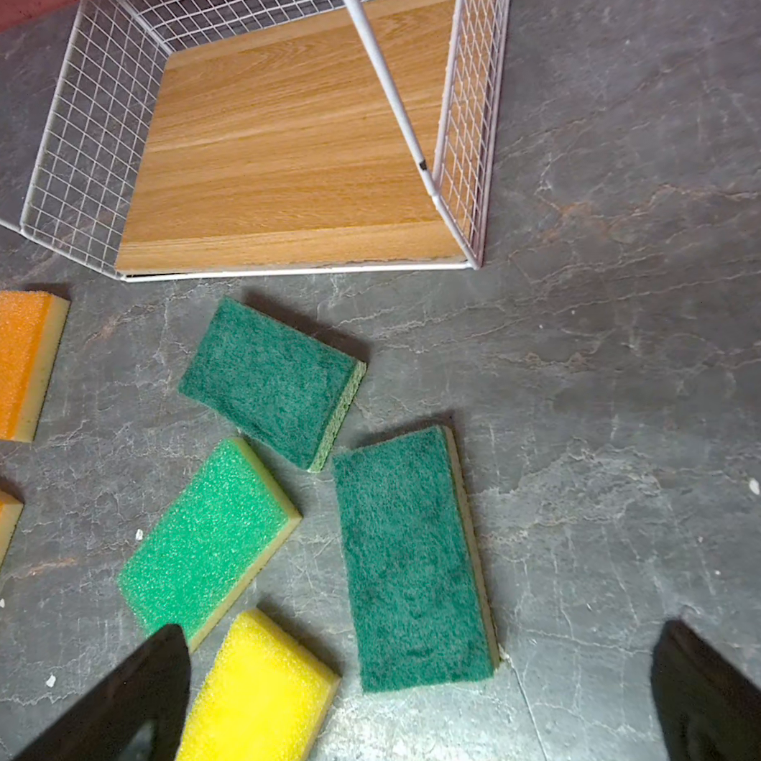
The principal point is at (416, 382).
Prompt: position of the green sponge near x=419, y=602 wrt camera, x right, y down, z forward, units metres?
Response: (0.003, 0.104, 0.243)

